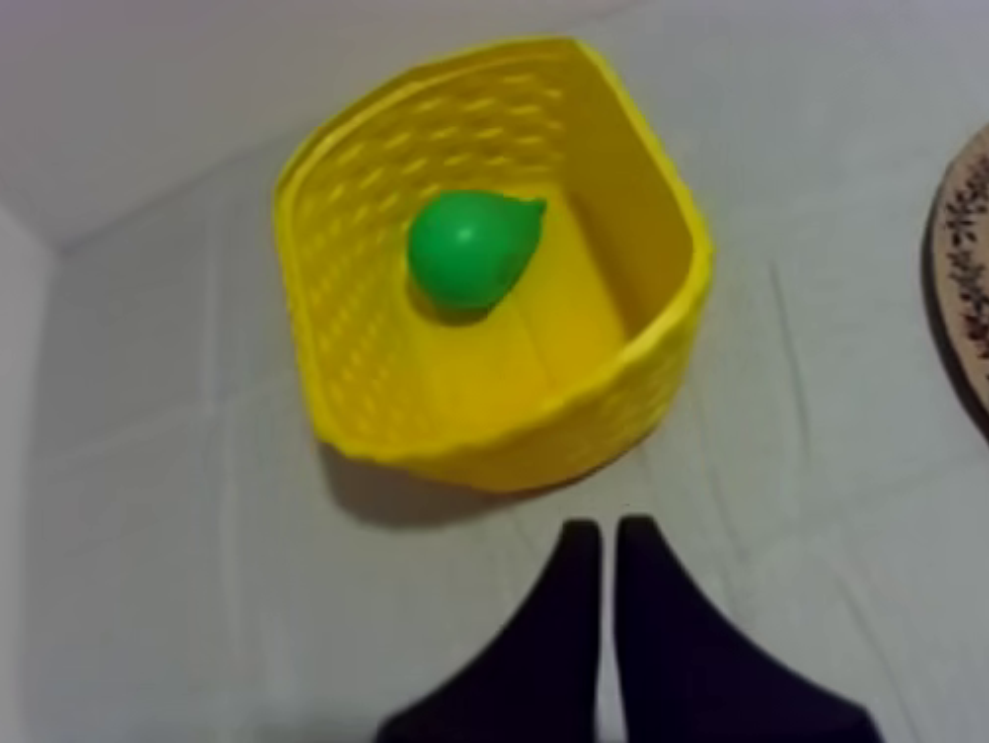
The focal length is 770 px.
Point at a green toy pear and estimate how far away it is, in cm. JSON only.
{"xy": [472, 246], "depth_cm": 42.8}
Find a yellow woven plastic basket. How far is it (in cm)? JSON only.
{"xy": [567, 406], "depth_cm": 30.5}
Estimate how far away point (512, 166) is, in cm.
48.4
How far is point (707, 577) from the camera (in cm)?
37.2
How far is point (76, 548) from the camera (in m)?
0.455
